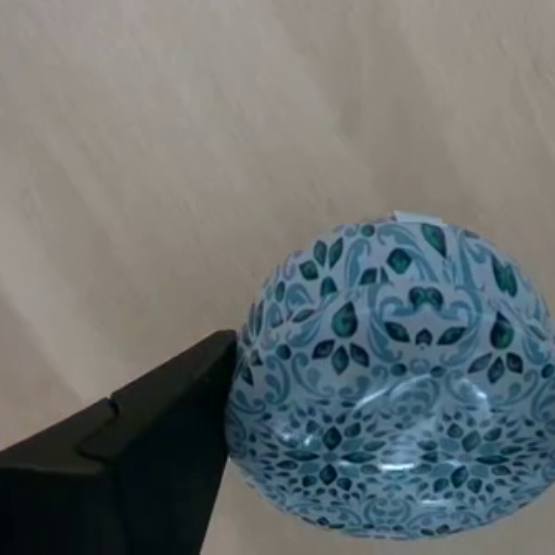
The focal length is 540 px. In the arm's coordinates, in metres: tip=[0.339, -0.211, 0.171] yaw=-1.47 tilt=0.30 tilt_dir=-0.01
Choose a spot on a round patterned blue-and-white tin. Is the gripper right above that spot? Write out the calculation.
Round patterned blue-and-white tin: at (400, 376)
Going straight down, the gripper lands at: (391, 350)
Gap right in the image ≈ -0.002 m
Gap up in the image ≈ 0.002 m
Image right, in the arm's axes = (cos(yaw), sin(yaw)) = (cos(-1.47), sin(-1.47)) = (0.101, -0.995)
Image up, in the arm's axes = (-sin(yaw), cos(yaw)) = (0.995, 0.101)
Move = gap right × image right + gap up × image up = -0.002 × (0.101, -0.995) + 0.002 × (0.995, 0.101) = (0.002, 0.002) m
Goal = tip + move = (0.339, -0.211) + (0.002, 0.002) = (0.341, -0.209) m
Length of the move = √(0.002² + 0.002²) = 0.003 m
Lined up (within 0.02 m)? 0.003 < 0.02, so yes
